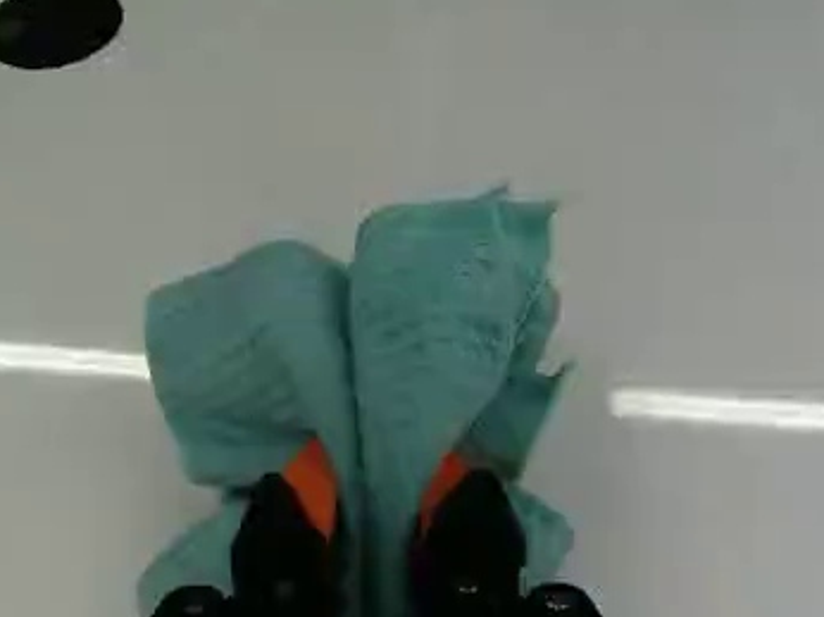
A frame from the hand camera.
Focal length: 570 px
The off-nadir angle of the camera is 32 deg.
